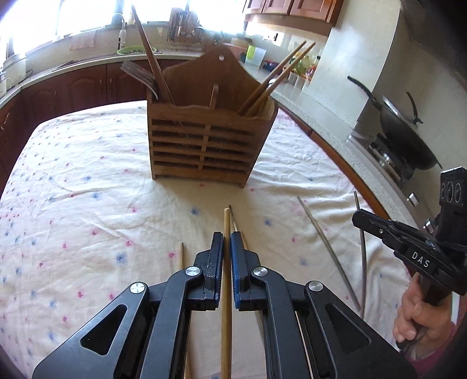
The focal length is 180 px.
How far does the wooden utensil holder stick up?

approx. 0.115 m

